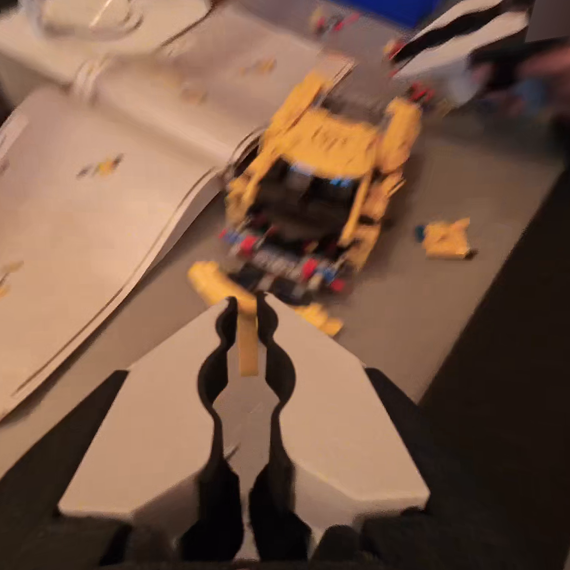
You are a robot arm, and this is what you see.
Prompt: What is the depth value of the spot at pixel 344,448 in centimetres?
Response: 7.2

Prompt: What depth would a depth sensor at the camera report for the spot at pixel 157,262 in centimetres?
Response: 29.6

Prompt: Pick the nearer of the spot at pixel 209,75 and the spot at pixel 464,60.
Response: spot at pixel 464,60

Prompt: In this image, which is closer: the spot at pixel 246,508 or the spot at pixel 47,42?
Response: spot at pixel 246,508

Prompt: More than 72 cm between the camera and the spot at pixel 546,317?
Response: no

